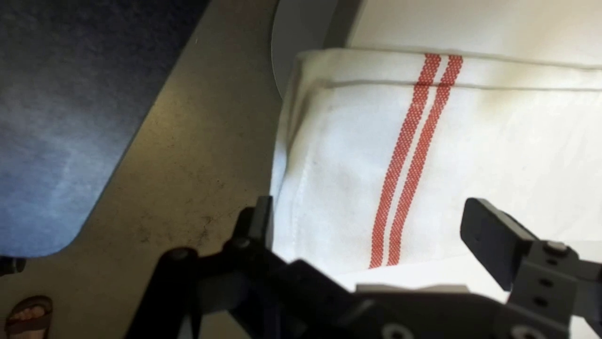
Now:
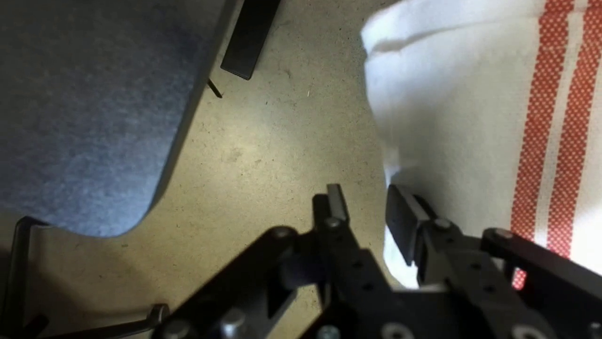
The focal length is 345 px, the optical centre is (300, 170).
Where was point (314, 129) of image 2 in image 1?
[200, 78]
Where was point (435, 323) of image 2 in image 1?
on the gripper
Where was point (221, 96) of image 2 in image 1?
hidden
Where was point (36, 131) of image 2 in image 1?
out of view
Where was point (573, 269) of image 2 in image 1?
on the gripper
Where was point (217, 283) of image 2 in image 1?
on the gripper
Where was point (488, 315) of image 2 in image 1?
on the gripper
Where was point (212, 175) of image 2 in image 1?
hidden
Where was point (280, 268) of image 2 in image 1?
on the gripper
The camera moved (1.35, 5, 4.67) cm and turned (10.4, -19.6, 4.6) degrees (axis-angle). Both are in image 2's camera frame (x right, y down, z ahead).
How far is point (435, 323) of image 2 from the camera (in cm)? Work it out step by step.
In image 1: it moves with the camera, so can't triangulate
Estimated depth ≈ 8.6 cm
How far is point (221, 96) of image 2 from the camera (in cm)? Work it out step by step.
In image 1: hidden, so can't triangulate
Estimated depth ≈ 91.3 cm
